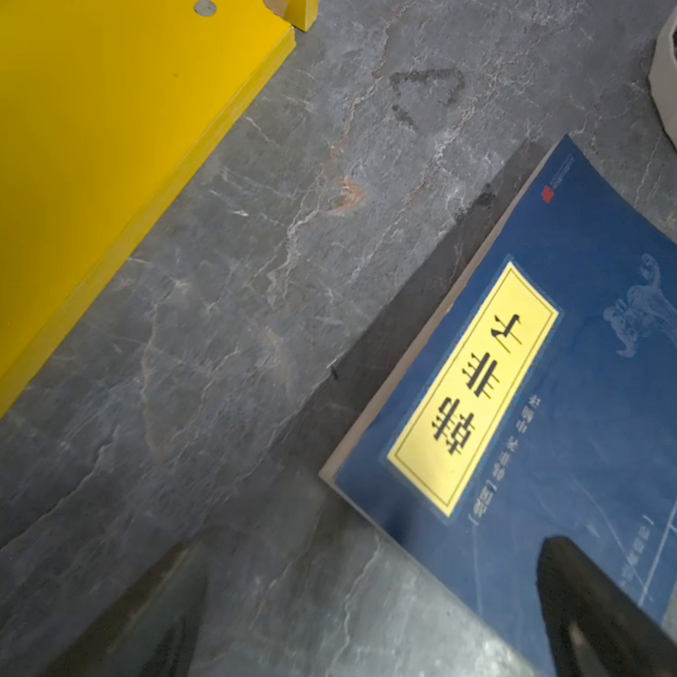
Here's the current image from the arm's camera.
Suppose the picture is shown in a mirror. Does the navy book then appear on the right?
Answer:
No
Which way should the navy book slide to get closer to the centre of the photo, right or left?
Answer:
Left
